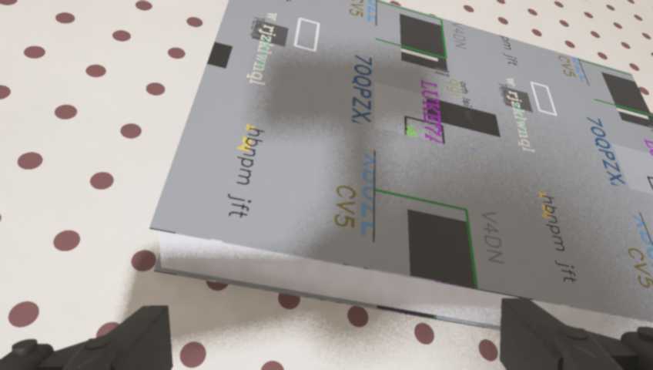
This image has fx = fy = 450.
distance the point at column 384, row 16 and the book @ column 412, row 169
Use metres. A rough figure will do.
0.09 m
camera to the point at column 150, row 252 distance pls
Use metres. A rough figure will do.
0.16 m
Looking at this photo, would you say the point at column 604, row 154 is nearer to the camera than the point at column 344, row 327? Yes or no?
no
What is the direct line distance between the point at column 344, row 327 and the point at column 604, row 154, in metres? A rough figure will do.
0.14 m
Depth to the book @ column 412, row 169, please. Use metres. A rough figure will do.
0.17 m
